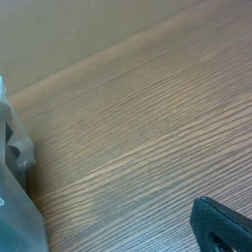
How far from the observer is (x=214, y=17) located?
555 mm

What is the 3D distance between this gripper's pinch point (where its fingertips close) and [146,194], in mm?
180

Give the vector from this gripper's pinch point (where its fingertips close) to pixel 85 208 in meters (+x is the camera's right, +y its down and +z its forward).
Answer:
(-0.031, 0.064, 0.172)

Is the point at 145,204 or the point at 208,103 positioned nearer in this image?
the point at 145,204

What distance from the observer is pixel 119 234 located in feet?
0.777

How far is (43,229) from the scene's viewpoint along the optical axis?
250 millimetres

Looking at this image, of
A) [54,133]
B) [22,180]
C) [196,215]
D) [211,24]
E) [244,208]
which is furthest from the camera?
[211,24]

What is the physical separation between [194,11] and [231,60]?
273 mm

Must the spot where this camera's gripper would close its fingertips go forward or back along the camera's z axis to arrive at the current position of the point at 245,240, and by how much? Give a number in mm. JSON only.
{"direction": "back", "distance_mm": 22}

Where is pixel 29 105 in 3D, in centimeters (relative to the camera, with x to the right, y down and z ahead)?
(-22.3, -4.8, 49.5)

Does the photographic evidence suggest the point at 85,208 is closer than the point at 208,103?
Yes

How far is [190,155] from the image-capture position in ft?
0.953

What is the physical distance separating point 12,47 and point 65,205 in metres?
0.431

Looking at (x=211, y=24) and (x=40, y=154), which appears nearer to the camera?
(x=40, y=154)

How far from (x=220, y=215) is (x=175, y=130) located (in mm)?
248

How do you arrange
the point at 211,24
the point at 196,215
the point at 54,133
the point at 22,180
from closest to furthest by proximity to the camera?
the point at 196,215
the point at 22,180
the point at 54,133
the point at 211,24

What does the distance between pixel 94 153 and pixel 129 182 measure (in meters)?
0.076

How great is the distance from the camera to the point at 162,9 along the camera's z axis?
2.059ft

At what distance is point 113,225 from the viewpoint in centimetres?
24.5

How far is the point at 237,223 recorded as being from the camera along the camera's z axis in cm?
7.4

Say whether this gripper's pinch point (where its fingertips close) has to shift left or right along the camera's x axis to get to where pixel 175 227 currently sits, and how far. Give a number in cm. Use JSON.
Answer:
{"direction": "right", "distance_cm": 6.4}

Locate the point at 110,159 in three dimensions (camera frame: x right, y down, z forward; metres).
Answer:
(-0.022, 0.046, 0.315)

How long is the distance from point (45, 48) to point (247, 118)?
467 millimetres

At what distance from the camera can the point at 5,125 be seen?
25.8cm

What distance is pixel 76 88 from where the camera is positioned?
1.596 feet

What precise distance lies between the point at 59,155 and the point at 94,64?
11.24 inches

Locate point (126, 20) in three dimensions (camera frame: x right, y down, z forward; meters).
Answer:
(-0.001, -0.276, 0.601)
